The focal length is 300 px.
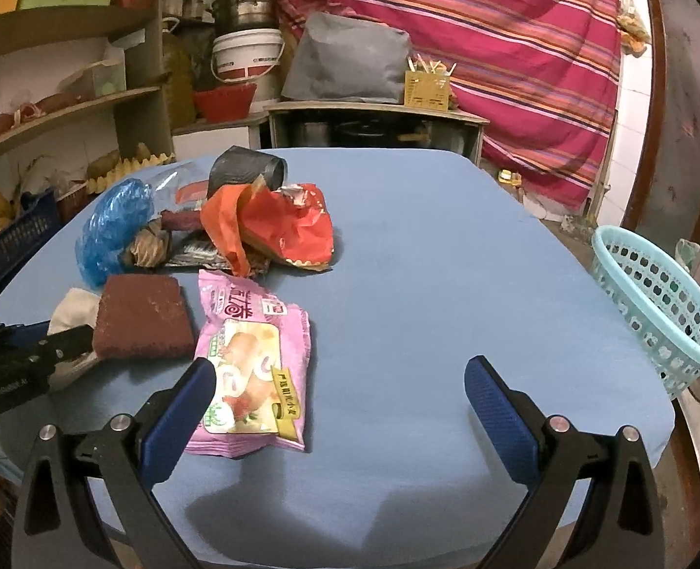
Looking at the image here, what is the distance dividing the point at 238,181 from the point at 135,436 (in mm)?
263

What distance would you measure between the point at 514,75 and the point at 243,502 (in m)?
1.601

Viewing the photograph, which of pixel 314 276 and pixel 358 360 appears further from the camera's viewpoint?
pixel 314 276

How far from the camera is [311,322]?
0.632ft

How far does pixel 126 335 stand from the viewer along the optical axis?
5.34 inches

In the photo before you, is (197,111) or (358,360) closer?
(358,360)

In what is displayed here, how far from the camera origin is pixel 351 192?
36.2 cm

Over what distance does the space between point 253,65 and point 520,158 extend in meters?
1.291

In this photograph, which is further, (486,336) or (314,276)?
(314,276)

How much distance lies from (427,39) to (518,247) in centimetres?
123.3

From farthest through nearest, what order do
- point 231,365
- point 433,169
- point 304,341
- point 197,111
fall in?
point 197,111 > point 433,169 > point 304,341 > point 231,365

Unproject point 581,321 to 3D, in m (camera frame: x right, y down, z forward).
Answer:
(0.188, 0.031, 0.191)

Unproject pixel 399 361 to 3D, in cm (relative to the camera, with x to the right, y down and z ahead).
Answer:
(2.9, 4.5, 16.9)

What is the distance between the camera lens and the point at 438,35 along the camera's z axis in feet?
3.052

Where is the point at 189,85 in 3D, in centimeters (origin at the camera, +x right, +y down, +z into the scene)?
(-63.0, -78.9, 87.8)

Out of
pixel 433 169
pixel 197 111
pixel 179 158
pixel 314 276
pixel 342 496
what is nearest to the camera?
pixel 342 496

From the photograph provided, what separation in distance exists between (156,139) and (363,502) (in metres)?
1.138

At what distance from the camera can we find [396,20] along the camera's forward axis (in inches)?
35.65

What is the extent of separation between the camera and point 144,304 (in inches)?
6.43

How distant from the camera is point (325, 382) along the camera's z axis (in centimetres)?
15.7

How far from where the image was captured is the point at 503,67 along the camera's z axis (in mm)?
972

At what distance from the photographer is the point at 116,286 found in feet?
0.541

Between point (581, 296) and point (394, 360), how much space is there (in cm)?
19.2
